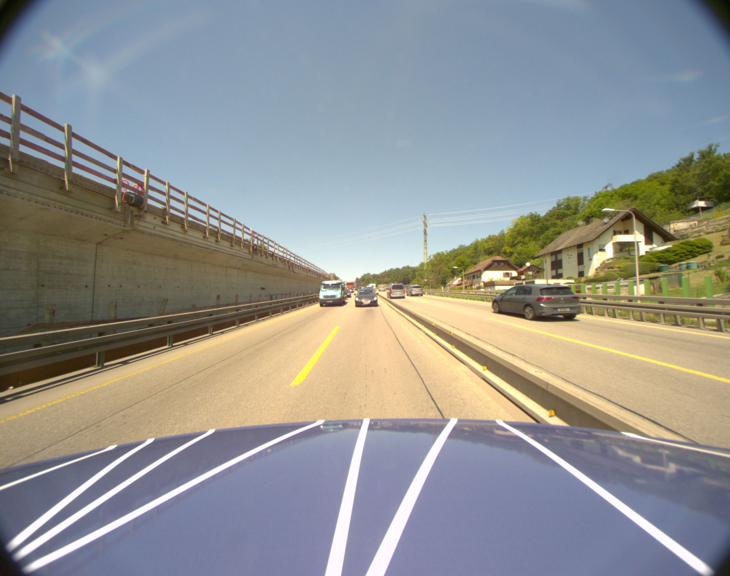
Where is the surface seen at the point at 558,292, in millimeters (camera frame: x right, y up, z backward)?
(6709, -177, -8903)

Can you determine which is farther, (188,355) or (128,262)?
(128,262)

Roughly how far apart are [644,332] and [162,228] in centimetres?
1751

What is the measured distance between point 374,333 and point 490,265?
65.3 m

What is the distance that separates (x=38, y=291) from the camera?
290 inches

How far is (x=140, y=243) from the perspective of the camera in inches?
390

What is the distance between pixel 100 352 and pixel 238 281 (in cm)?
1416

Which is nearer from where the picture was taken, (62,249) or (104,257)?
(62,249)

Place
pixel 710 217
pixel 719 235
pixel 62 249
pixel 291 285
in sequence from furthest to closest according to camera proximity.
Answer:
pixel 710 217, pixel 719 235, pixel 291 285, pixel 62 249

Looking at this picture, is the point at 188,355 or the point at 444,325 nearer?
the point at 188,355

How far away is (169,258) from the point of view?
480 inches

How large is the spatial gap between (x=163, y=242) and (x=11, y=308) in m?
4.60

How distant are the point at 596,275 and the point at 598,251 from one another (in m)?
6.04

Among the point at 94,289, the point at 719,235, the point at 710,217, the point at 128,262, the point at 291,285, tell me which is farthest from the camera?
the point at 710,217

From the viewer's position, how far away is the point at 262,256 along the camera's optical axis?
2067 centimetres

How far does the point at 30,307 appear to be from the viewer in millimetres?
7157

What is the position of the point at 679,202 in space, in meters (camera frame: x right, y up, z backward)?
(74.43, 20.08, -60.71)

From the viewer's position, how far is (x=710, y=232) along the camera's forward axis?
4215 cm

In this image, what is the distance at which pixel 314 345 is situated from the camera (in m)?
7.70

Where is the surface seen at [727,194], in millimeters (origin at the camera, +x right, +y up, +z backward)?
(78651, 20164, -55704)

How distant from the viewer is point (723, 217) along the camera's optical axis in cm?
4575

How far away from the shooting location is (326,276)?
192ft

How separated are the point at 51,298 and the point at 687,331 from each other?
19.1 metres
